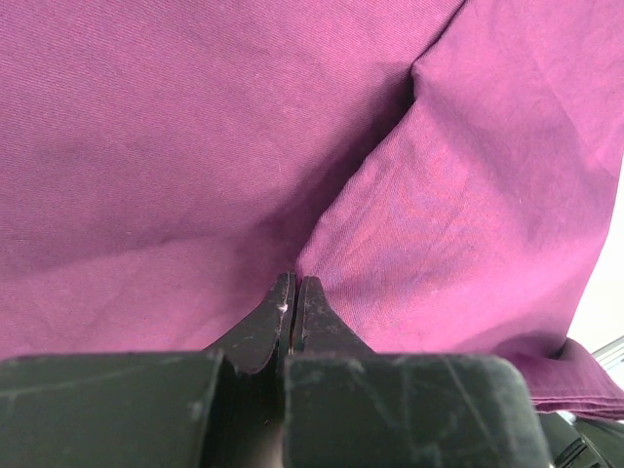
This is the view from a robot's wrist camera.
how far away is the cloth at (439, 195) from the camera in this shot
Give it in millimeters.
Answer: It's roughly 169 millimeters from the lens.
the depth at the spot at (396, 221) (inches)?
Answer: Estimated at 6.5 inches.
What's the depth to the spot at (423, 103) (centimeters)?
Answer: The spot at (423, 103) sits about 16.1 centimeters away.
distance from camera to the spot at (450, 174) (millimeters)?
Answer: Around 170 millimeters.
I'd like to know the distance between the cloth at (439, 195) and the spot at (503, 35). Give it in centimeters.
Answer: I'd say 8.6 centimeters.
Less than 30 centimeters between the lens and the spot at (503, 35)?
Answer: yes
